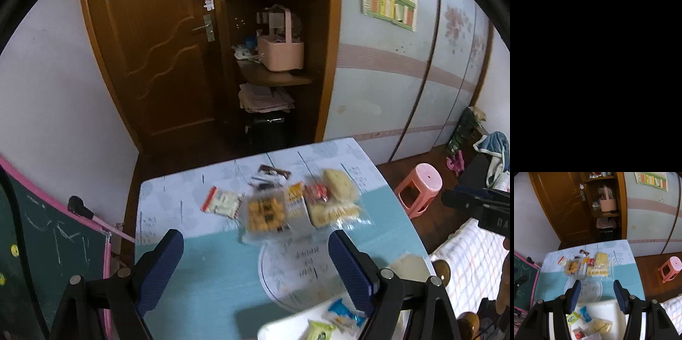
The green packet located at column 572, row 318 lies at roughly 0.254 meters from the camera.
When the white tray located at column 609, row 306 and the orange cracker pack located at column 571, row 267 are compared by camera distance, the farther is the orange cracker pack.
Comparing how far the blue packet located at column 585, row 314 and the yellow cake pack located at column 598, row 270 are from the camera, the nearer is the blue packet.
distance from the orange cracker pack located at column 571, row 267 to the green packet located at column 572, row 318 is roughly 0.261 meters
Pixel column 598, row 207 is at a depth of 0.966 meters.
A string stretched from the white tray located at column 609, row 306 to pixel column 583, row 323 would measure 0.146 meters.
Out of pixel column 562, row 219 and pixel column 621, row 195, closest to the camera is pixel column 621, row 195.
